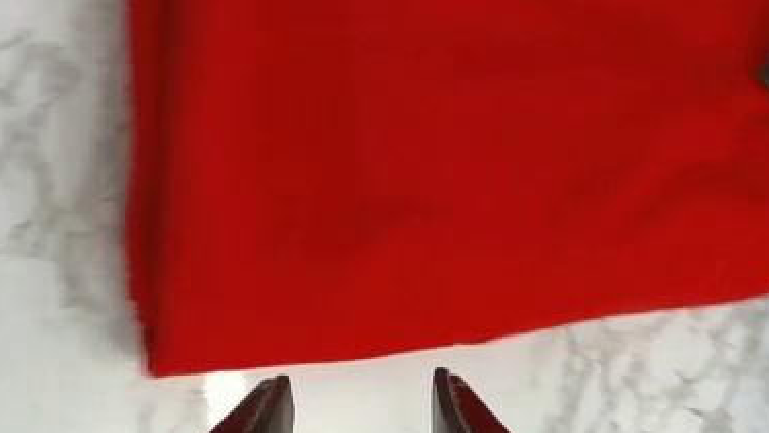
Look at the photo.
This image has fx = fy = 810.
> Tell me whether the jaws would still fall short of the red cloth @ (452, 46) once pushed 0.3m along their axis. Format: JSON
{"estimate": false}
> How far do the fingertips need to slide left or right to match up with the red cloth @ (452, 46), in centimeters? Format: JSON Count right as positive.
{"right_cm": 2.6}
